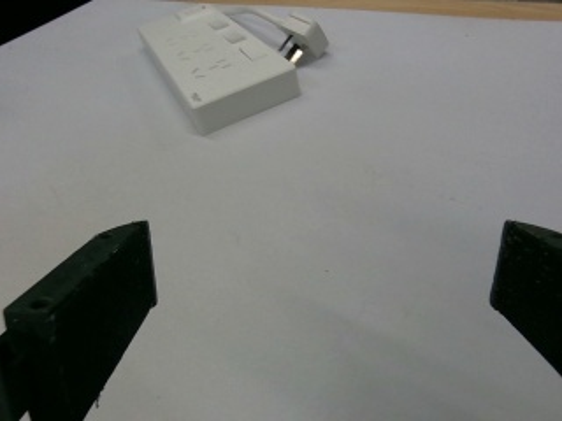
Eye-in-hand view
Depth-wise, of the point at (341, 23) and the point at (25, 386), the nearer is the point at (25, 386).
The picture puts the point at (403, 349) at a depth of 0.15 m.
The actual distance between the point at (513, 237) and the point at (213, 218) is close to 0.17 m.
